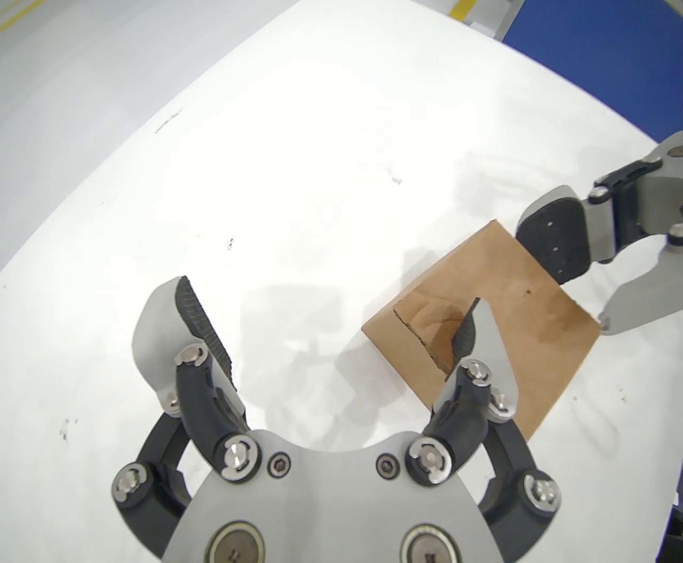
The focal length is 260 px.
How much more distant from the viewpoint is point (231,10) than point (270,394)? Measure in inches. About 44.1 inches
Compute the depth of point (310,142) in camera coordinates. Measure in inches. About 9.5 inches
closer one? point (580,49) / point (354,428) Point (354,428)
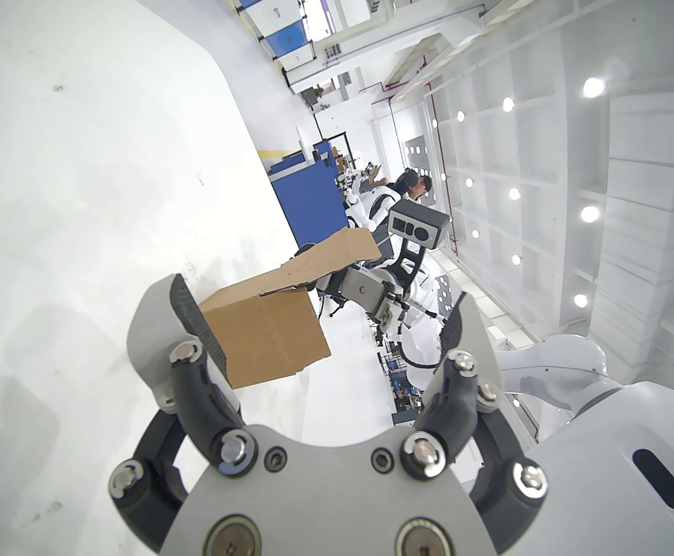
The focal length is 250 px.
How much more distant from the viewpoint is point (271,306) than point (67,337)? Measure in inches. About 3.1 inches
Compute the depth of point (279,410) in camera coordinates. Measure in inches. About 13.0 inches
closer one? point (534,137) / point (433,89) Point (534,137)
